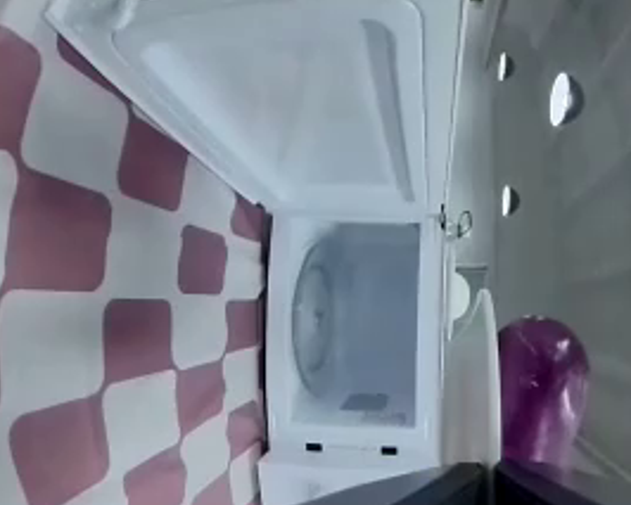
What's the distance from my viewpoint to pixel (371, 444) in cm?
~44.1 centimeters
How much distance separates the camera from the eggplant at (539, 385) in cm?
~10.0 centimeters
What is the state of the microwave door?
Wide open
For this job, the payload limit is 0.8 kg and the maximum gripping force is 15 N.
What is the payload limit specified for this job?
The payload limit is 0.8 kg.
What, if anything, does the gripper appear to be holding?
The gripper does not appear to be holding anything.
depth from camera for pixel (295, 79)
Answer in cm.
~22.7 centimeters
I'm trying to tell which is farther from the camera, pixel (378, 207) or pixel (345, 98).
Pixel (378, 207)
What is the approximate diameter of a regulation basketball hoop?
A regulation basketball hoop is approximately 46 centimetres in diameter.
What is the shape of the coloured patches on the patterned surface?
Squares with rounded corners
